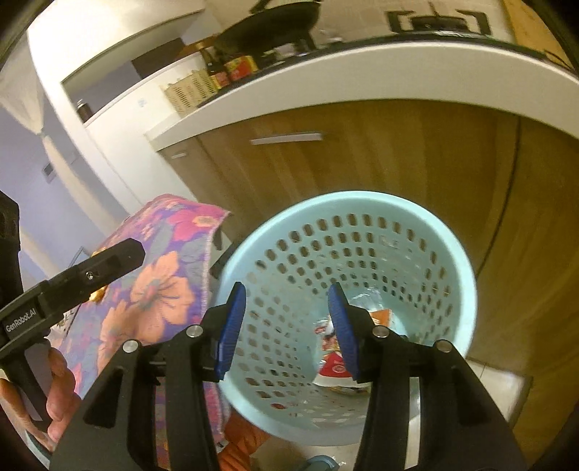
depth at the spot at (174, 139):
536 mm
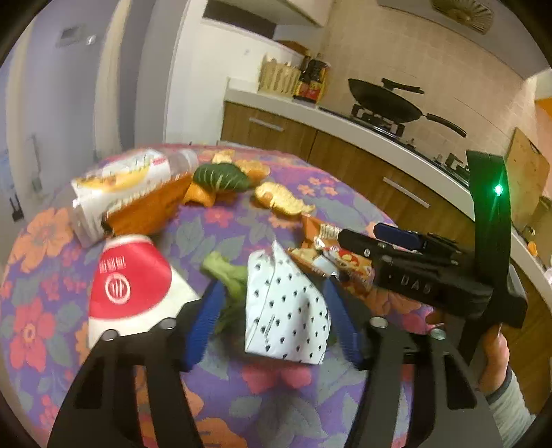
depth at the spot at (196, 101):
607 mm
